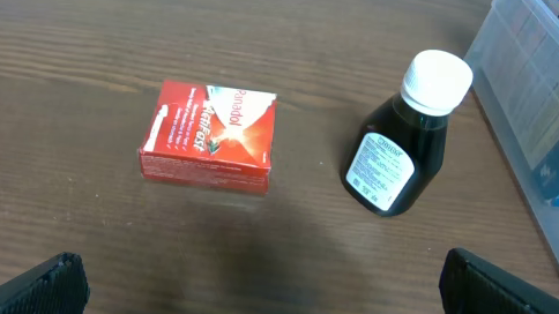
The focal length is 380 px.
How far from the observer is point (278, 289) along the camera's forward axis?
0.22 m

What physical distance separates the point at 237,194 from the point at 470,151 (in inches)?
7.65

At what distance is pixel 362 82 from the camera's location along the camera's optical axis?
352 millimetres

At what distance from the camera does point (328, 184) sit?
0.27m

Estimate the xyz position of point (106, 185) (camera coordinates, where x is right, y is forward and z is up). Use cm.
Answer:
(-11.7, 24.7, -1.9)

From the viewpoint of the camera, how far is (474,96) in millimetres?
361

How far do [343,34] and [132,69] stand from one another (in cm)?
22.0

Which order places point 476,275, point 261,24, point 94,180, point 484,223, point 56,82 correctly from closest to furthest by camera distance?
point 476,275
point 94,180
point 484,223
point 56,82
point 261,24

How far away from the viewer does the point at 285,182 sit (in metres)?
0.27

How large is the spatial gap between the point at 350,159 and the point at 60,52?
0.896 feet

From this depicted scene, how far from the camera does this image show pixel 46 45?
32.6 cm

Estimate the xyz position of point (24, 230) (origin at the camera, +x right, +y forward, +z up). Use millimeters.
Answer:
(-155, 219, -45)

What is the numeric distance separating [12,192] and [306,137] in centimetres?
21.0

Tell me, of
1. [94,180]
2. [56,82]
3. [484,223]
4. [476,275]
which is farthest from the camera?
[56,82]

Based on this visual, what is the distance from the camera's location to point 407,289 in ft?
0.77

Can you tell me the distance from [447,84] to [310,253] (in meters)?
0.12

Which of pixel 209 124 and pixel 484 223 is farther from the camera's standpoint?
pixel 484 223

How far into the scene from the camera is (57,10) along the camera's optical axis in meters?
0.36

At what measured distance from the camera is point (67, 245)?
21.8 cm

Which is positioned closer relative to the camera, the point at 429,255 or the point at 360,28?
the point at 429,255

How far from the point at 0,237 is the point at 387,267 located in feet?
0.77

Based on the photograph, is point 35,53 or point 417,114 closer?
point 417,114

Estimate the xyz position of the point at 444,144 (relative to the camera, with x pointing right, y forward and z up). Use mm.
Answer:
(95, 224, 7)
